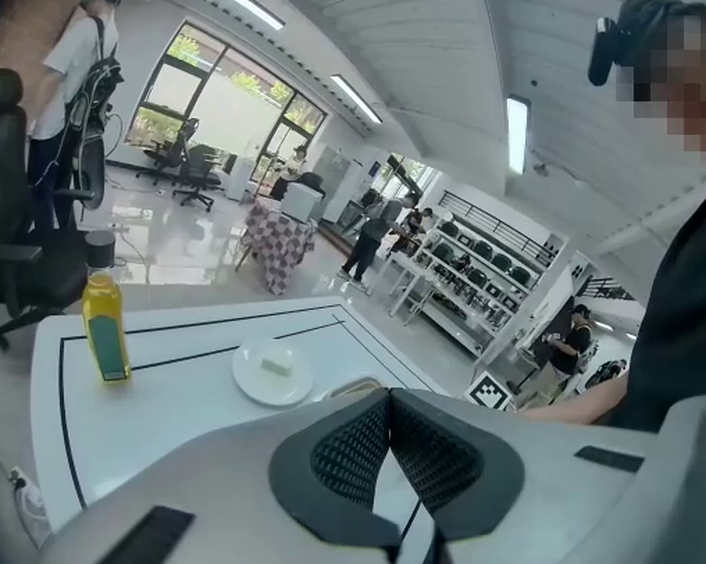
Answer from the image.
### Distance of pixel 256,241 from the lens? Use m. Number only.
1.80

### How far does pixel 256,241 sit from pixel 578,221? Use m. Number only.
4.69

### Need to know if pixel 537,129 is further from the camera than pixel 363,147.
no

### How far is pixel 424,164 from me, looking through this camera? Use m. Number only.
4.20

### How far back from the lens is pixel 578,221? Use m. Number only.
2.27

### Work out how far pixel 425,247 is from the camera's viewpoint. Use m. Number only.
3.77

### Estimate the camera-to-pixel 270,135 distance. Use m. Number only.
4.21

